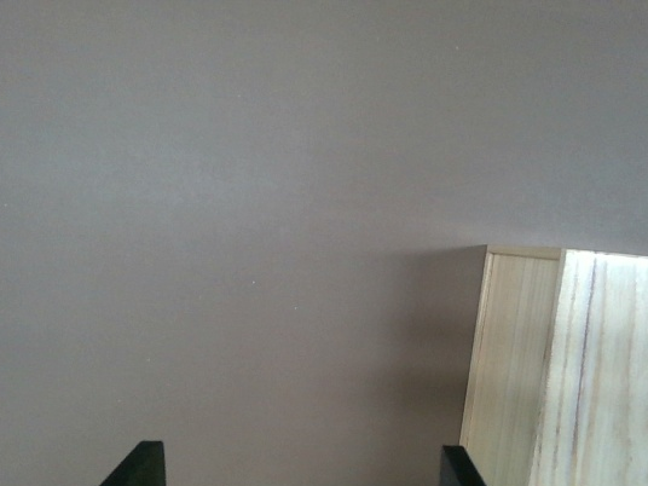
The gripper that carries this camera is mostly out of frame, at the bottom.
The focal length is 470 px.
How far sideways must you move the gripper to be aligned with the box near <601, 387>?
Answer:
right: 26.1 cm
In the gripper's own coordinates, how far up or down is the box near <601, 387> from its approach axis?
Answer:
down: 4.7 cm
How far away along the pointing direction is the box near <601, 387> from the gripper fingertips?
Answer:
around 26.8 cm
